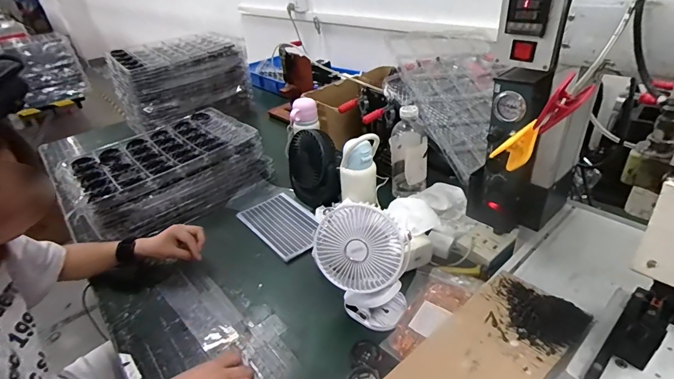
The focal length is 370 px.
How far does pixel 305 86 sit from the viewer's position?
56.85 inches

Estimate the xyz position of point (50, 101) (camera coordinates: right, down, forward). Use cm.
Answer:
(-153.6, -47.3, 196.9)

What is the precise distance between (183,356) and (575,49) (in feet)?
2.382

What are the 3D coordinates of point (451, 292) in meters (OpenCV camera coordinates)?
(0.201, 0.182, 0.646)

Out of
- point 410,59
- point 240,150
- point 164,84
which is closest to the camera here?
point 410,59

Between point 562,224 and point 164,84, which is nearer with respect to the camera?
point 562,224

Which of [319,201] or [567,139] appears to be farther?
[319,201]

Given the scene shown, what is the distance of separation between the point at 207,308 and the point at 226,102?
0.961 meters

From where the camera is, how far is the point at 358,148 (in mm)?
784

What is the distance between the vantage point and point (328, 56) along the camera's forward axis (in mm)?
1689

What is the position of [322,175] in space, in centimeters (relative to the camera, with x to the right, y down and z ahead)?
(-3.5, -3.3, 87.4)

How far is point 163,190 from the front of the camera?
0.877 metres

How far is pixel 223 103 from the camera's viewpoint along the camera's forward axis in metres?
1.434

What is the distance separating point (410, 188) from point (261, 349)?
1.629 ft

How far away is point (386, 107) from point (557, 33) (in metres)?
0.514

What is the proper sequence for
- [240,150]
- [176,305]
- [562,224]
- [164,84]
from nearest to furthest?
[562,224], [176,305], [240,150], [164,84]

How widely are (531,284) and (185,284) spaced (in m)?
0.633

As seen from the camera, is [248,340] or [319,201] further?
[319,201]

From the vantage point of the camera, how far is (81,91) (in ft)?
6.734

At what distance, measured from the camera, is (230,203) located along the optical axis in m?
0.964

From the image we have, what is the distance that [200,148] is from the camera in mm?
972

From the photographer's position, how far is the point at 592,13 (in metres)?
0.411

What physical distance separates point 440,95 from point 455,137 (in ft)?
0.407
